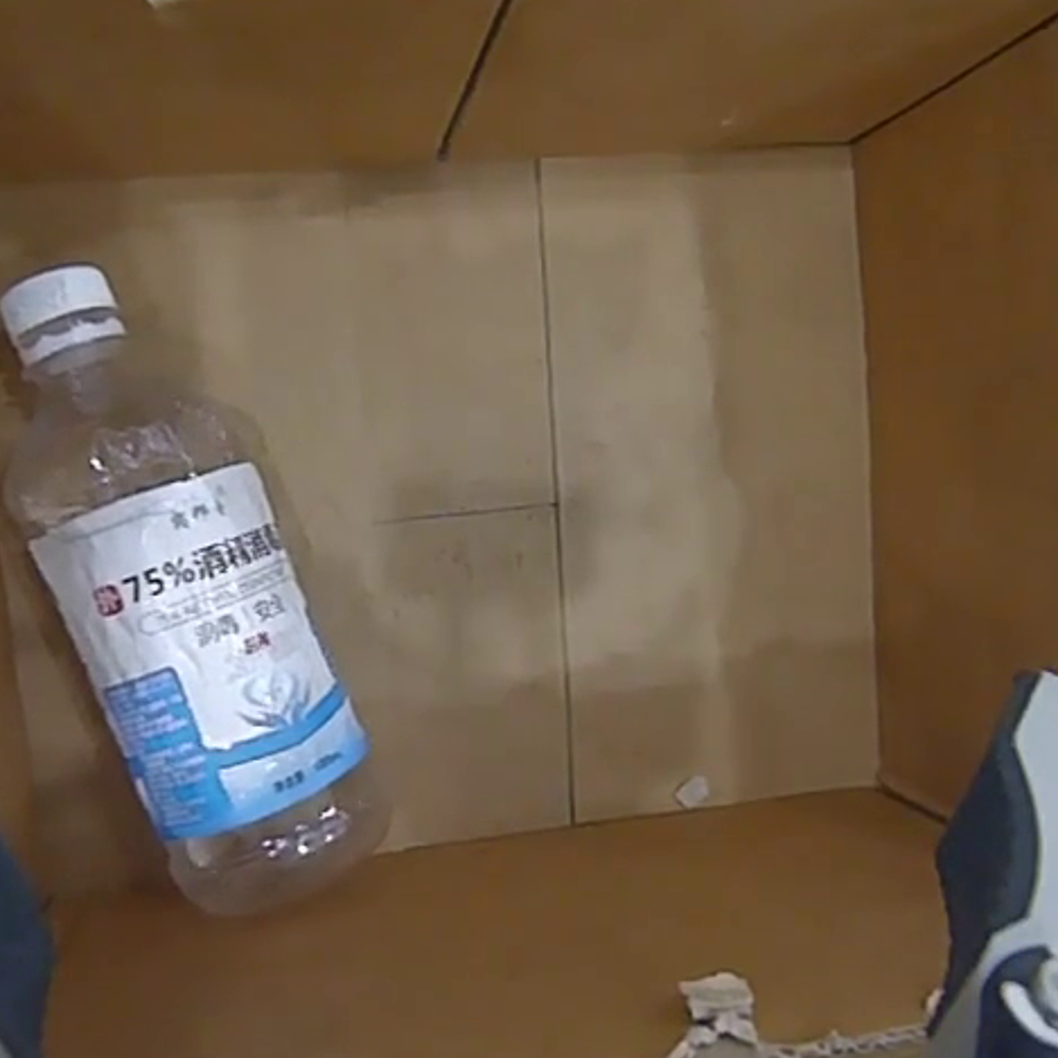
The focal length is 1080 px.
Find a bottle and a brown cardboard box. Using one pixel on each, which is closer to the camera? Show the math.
Bottle: at (138, 508), depth: about 27.3 cm
Brown cardboard box: at (700, 102), depth: about 31.1 cm
Depths: 27.3 < 31.1
Closer: bottle
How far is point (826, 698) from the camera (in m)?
0.387
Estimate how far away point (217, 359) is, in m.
0.340
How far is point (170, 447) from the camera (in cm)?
27.7
